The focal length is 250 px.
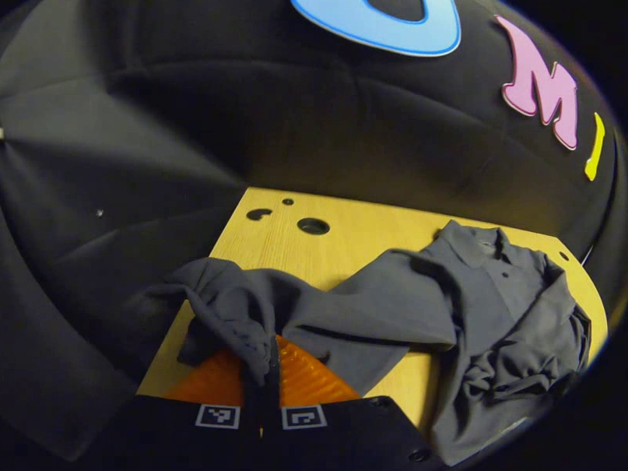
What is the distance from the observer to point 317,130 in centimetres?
39.6

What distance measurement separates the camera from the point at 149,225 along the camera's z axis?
0.400 m

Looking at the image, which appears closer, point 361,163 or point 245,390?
point 245,390

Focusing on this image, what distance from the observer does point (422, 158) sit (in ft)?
1.434

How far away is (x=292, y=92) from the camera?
0.337 m

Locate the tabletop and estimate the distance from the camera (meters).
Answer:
(312, 226), 0.412 meters

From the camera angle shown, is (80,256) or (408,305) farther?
(80,256)

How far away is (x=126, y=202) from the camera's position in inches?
13.97

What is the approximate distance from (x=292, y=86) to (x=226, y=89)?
0.109m

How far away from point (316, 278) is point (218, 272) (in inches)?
6.93

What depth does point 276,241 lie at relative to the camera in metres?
0.365

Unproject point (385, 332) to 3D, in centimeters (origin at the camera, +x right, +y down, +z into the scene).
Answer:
(6.4, 9.2, 19.3)

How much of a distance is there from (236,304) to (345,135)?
0.375 meters

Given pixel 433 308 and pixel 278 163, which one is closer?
pixel 433 308

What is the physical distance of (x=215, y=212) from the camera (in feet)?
1.567

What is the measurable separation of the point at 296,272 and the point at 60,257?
0.442 m

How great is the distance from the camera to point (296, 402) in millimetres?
73

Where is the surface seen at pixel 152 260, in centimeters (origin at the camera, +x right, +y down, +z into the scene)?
(-29.2, 5.4, 38.3)
